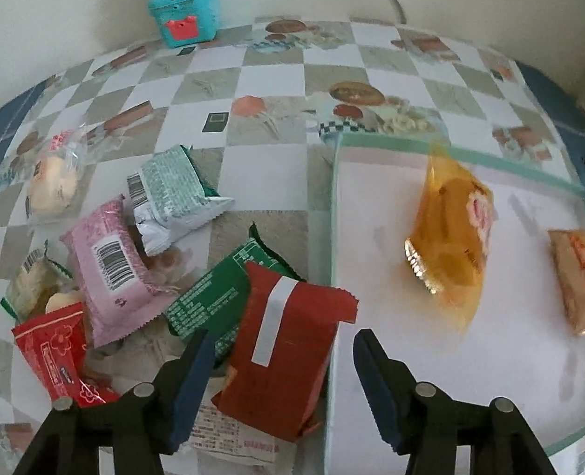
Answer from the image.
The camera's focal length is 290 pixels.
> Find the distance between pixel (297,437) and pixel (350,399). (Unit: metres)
Around 0.043 metres.
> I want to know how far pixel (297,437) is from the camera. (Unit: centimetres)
Around 11.8 centimetres.
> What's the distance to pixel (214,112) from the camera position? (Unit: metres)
Around 0.242 metres.
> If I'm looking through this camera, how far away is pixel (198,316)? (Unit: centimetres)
Around 14.5 centimetres.
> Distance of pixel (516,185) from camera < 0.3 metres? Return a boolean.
True
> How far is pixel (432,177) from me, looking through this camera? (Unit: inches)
Around 6.7 inches.
